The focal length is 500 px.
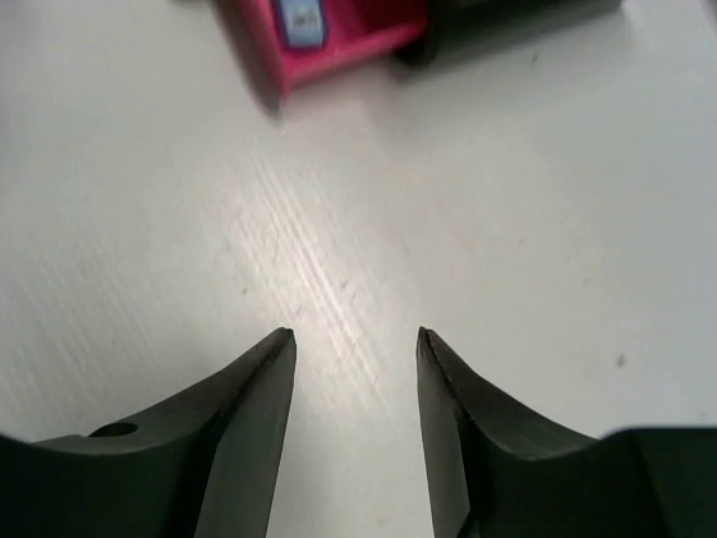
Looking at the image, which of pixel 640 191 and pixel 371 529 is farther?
pixel 640 191

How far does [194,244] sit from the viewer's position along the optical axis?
0.852ft

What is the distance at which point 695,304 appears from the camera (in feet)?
1.083

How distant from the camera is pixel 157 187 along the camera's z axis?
10.23 inches

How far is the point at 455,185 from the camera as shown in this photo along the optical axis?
0.984 ft

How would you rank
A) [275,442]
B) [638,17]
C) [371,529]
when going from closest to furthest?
[275,442] < [371,529] < [638,17]

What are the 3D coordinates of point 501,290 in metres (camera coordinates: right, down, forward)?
(0.086, 0.013, 0.296)

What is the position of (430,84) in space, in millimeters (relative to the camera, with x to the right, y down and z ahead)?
(44, -112, 307)

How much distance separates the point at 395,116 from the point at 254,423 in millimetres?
235

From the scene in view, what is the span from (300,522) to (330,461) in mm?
33

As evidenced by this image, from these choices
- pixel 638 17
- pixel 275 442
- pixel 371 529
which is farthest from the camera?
pixel 638 17

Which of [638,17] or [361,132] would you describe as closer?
[361,132]

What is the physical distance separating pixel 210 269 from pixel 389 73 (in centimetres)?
15.6

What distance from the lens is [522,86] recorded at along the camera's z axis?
32.3 centimetres

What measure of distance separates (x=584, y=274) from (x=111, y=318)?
273mm

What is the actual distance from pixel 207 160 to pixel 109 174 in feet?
0.158

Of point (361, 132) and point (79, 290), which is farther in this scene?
point (361, 132)

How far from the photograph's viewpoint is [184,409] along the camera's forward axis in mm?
87

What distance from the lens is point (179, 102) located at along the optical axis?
0.269 metres

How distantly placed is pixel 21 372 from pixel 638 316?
34.9 cm

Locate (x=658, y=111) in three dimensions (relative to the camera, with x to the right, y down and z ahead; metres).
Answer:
(0.213, -0.112, 0.348)

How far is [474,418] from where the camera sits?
0.082m

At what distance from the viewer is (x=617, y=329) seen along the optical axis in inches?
12.28
